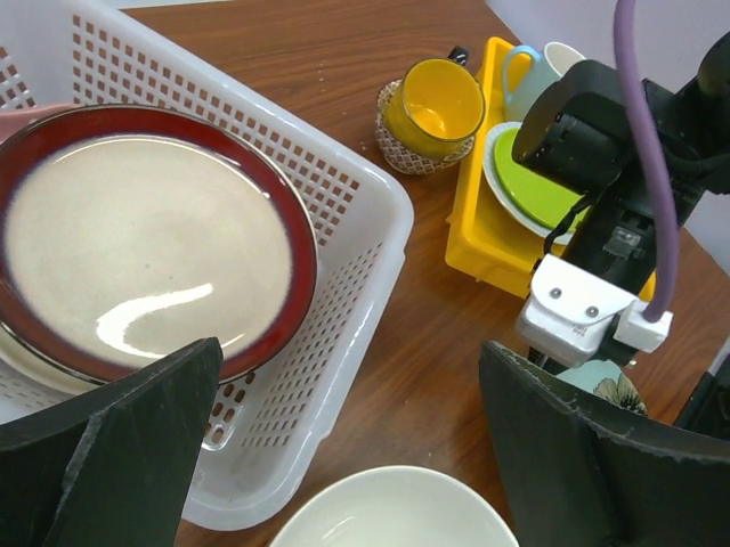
[request] Now determine: the dark red-rimmed bowl or the yellow mug, which is farther from the camera?
[reply] yellow mug
[request] What gripper opening do I need for the yellow mug, in millimeters? Just the number.
[reply] 98
[request] I need the actual distance from the dark red-rimmed bowl at 51,133 to the yellow mug at 435,113, not the on-screen one. In millimeters, please. Just the number.
[reply] 350
